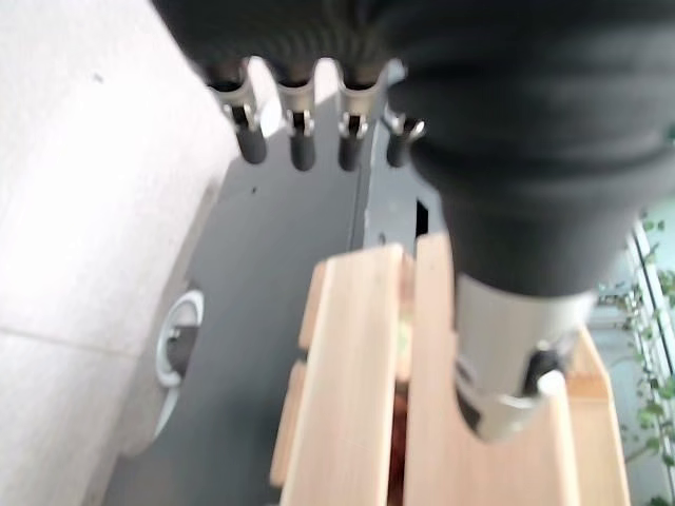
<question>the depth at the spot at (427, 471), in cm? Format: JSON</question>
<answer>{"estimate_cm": 12.9}</answer>
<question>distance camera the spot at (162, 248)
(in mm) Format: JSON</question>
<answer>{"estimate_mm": 590}</answer>
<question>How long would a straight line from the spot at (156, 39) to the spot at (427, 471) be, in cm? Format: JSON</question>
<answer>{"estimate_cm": 88.2}</answer>
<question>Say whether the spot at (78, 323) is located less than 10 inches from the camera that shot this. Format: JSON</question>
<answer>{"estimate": false}</answer>
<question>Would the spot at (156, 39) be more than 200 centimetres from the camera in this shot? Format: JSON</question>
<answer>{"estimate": false}</answer>
